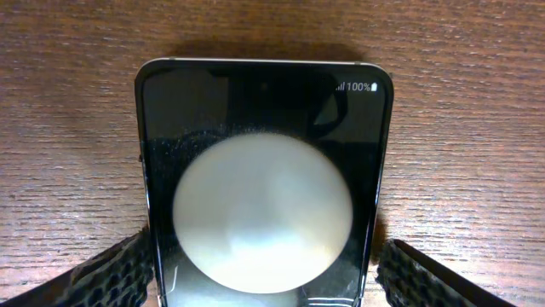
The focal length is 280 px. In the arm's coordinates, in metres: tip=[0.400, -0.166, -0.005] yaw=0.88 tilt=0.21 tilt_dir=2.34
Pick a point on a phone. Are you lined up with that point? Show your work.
Phone: pixel (210, 101)
Going straight down, the gripper lands at: (270, 252)
Error right in the picture ~ -0.017 m
Error up in the picture ~ 0.052 m
Picture right, in the arm's axes = (cos(yaw), sin(yaw)) = (cos(0.88), sin(0.88)) = (0.637, 0.771)
Picture up, in the arm's axes = (-sin(yaw), cos(yaw)) = (-0.771, 0.637)
Move = error right * picture right + error up * picture up = -0.017 * (0.637, 0.771) + 0.052 * (-0.771, 0.637) = (-0.051, 0.020) m
Goal = tip + move = (0.400, -0.166) + (-0.051, 0.020) = (0.349, -0.146) m
Distance to move = sqrt((-0.051)**2 + 0.020**2) = 0.055 m
Lined up (within 0.02 m)? 0.055 >= 0.02, so no
